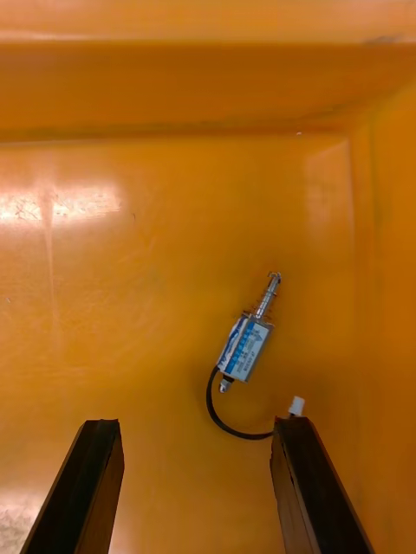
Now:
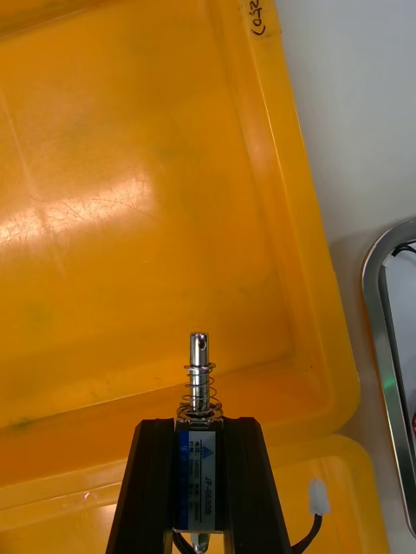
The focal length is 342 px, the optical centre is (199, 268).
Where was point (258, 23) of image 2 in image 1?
out of view
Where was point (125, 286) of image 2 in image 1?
[162, 507]
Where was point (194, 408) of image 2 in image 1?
moved
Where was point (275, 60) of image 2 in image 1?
out of view
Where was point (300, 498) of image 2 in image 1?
out of view
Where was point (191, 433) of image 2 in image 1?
moved
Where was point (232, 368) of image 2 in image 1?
out of view
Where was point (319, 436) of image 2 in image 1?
out of view
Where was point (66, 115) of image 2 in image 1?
[134, 260]
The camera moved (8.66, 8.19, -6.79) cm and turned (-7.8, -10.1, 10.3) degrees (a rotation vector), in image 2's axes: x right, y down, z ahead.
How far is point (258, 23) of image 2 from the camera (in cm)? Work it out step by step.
In image 1: out of view, so can't triangulate
Depth by eye ≈ 15.7 cm
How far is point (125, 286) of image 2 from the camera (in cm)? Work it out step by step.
In image 1: (162, 507)
Lens distortion: small
Without the rotation = (162, 507) rotated by (7.8, 10.1, -10.3) degrees = (259, 442)
Shift in y = 442 - 286 = 156 px
Pixels from centre = 442 - 268 = 174 px
Depth = (focal length * move down - pixels from centre * move ahead) / shift = (342 * 8.19 - 174 * (-6.79)) / 156 = (2800.98 - (-1181.46)) / 156 = 3982.44 / 156 = 25.5 cm
